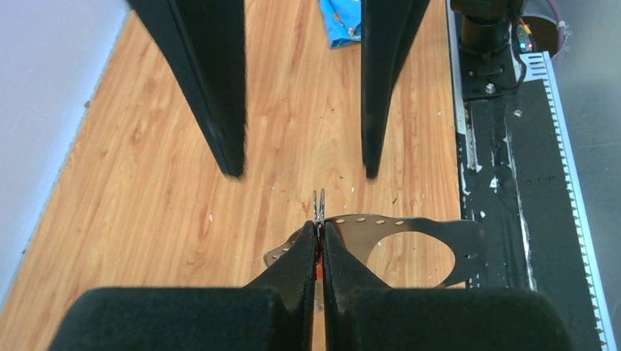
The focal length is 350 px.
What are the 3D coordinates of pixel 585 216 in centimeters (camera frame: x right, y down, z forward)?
(31.0, 4.6, 37.7)

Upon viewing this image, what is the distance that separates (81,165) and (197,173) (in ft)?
0.880

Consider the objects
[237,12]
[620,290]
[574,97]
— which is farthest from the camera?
[574,97]

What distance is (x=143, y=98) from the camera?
0.698 metres

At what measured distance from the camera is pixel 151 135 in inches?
25.42

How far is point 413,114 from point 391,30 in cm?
44.8

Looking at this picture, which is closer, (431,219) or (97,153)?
(431,219)

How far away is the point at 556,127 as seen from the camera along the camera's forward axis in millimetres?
430

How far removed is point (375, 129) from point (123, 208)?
0.599 metres

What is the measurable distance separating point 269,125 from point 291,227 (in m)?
0.182

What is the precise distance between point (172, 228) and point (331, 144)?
277 millimetres

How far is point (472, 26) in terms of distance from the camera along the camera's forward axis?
465 mm

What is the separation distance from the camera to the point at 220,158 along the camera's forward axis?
0.337 feet

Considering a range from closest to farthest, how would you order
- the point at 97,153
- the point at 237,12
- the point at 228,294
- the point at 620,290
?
the point at 228,294, the point at 237,12, the point at 620,290, the point at 97,153

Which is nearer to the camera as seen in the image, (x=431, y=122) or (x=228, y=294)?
(x=228, y=294)

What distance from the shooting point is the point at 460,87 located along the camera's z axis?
0.498m

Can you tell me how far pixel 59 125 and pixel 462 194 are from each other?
752mm

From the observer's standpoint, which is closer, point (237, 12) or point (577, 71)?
point (237, 12)

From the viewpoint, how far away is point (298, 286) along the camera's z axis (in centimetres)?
7.9

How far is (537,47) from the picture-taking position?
49.0 cm

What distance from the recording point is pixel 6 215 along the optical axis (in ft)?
2.005

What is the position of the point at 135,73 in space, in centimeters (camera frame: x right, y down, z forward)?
(-36.7, -21.3, 74.0)

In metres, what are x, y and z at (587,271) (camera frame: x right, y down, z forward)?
(0.294, 0.102, 0.355)
